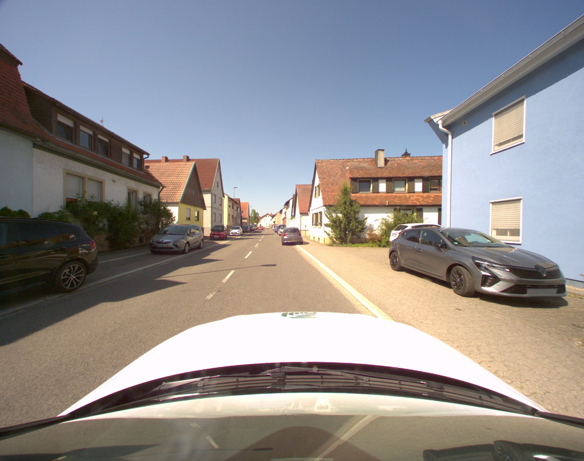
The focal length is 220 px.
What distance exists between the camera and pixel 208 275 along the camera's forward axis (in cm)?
682

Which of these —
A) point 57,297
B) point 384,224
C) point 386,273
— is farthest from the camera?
point 384,224

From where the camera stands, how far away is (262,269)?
298 inches

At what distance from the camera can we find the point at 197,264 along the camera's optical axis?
28.1ft

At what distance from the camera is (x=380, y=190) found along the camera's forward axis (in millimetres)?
17802

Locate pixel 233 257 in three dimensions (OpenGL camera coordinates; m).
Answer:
(-2.99, -1.34, -10.40)

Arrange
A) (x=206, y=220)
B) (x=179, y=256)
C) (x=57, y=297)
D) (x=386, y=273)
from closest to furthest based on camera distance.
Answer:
1. (x=57, y=297)
2. (x=386, y=273)
3. (x=179, y=256)
4. (x=206, y=220)

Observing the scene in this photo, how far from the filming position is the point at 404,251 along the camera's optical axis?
6.59m

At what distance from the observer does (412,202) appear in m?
16.5

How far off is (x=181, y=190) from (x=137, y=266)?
15.3m

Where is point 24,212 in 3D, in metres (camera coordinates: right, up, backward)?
(-9.23, 0.55, -7.42)

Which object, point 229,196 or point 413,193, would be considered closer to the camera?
point 413,193

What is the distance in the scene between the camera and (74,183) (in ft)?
33.5

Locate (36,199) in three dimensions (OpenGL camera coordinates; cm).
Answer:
(-1001, 113, -842)

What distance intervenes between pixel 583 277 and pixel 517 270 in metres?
1.05

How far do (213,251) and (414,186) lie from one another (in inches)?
618

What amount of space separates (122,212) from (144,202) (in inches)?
88.1

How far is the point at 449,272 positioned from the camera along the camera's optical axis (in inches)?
196

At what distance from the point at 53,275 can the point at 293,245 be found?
13.1 meters

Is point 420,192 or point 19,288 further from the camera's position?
point 420,192

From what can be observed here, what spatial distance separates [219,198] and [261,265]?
31.0 metres

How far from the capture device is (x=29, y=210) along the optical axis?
26.9ft

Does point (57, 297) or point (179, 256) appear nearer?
point (57, 297)
